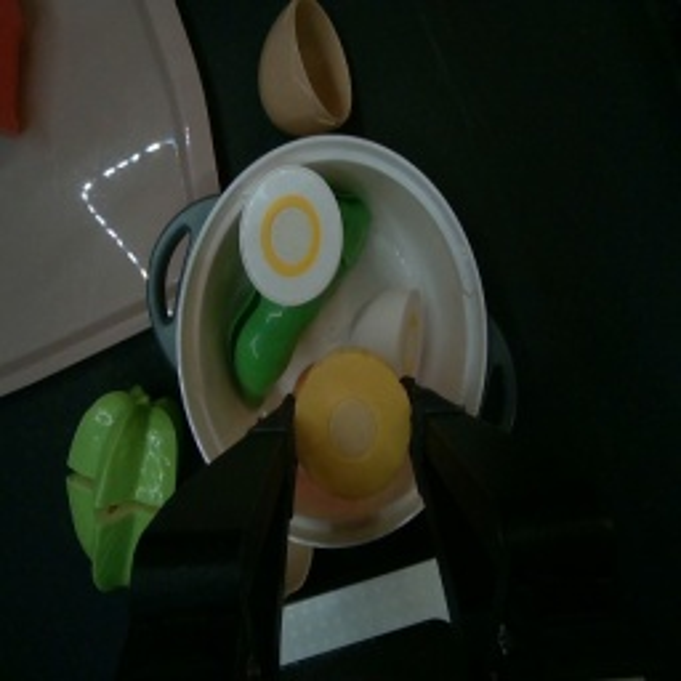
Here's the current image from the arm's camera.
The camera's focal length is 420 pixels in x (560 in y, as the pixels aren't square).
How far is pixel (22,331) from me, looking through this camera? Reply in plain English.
The depth of pixel (22,331) is 221 millimetres.
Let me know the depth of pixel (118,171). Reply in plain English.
Measured from the camera, pixel (118,171) is 216 millimetres away.
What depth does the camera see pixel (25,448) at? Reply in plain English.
The z-distance from the camera to pixel (25,448) is 226 millimetres.
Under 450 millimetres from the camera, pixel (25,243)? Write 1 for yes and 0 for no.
1
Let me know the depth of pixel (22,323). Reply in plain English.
Looking through the camera, pixel (22,323) is about 221 millimetres away.
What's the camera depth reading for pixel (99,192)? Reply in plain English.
Looking through the camera, pixel (99,192) is about 217 millimetres away.
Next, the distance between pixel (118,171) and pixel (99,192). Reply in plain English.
Going straight from pixel (118,171) to pixel (99,192) covers 13 millimetres.
